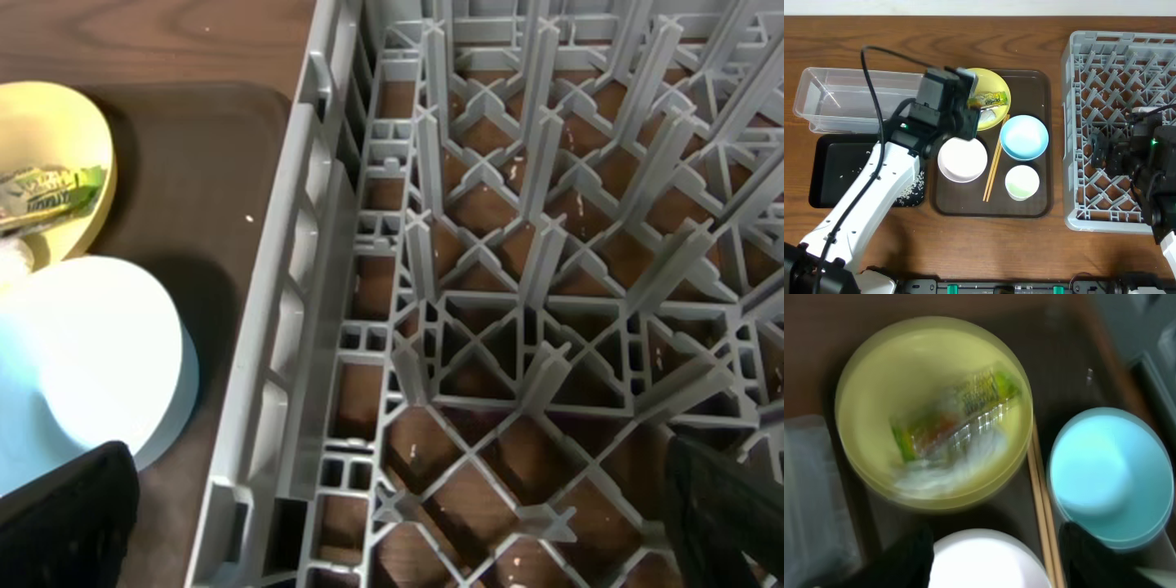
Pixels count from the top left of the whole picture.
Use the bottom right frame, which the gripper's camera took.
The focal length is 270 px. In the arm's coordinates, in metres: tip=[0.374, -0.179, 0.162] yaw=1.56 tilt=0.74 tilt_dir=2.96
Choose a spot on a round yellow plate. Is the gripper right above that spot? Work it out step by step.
Round yellow plate: at (861, 384)
Going straight down, the gripper lands at: (965, 523)
Error right in the image: about -0.104 m
Error up in the image: about 0.127 m
Image right, in the arm's axes = (cos(yaw), sin(yaw)) = (cos(1.56), sin(1.56)) = (0.011, 1.000)
Image up, in the arm's axes = (-sin(yaw), cos(yaw)) = (-1.000, 0.011)
Move = error right * image right + error up * image up = -0.104 * (0.011, 1.000) + 0.127 * (-1.000, 0.011) = (-0.128, -0.103) m
Target = tip + move = (0.374, -0.179) + (-0.128, -0.103) = (0.246, -0.282) m
Distance to move = sqrt((-0.128)^2 + (-0.103)^2) = 0.164 m
Lined up (within 0.02 m)? 0.164 >= 0.02, so no
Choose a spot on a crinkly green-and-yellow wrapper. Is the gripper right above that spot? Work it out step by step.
Crinkly green-and-yellow wrapper: at (951, 416)
Going straight down, the gripper lands at: (965, 523)
Error right in the image: about -0.018 m
Error up in the image: about 0.098 m
Image right, in the arm's axes = (cos(yaw), sin(yaw)) = (cos(1.56), sin(1.56)) = (0.011, 1.000)
Image up, in the arm's axes = (-sin(yaw), cos(yaw)) = (-1.000, 0.011)
Move = error right * image right + error up * image up = -0.018 * (0.011, 1.000) + 0.098 * (-1.000, 0.011) = (-0.098, -0.017) m
Target = tip + move = (0.374, -0.179) + (-0.098, -0.017) = (0.276, -0.196) m
Distance to move = sqrt((-0.098)^2 + (-0.017)^2) = 0.099 m
Lined up (within 0.02 m)? 0.099 >= 0.02, so no
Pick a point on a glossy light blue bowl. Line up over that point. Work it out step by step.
Glossy light blue bowl: at (1111, 474)
Going straight down, the gripper lands at: (965, 523)
Error right in the image: about 0.152 m
Error up in the image: about 0.051 m
Image right, in the arm's axes = (cos(yaw), sin(yaw)) = (cos(1.56), sin(1.56)) = (0.011, 1.000)
Image up, in the arm's axes = (-sin(yaw), cos(yaw)) = (-1.000, 0.011)
Move = error right * image right + error up * image up = 0.152 * (0.011, 1.000) + 0.051 * (-1.000, 0.011) = (-0.049, 0.153) m
Target = tip + move = (0.374, -0.179) + (-0.049, 0.153) = (0.325, -0.026) m
Distance to move = sqrt((-0.049)^2 + 0.153^2) = 0.161 m
Already lined up (within 0.02 m)? 0.161 >= 0.02, so no
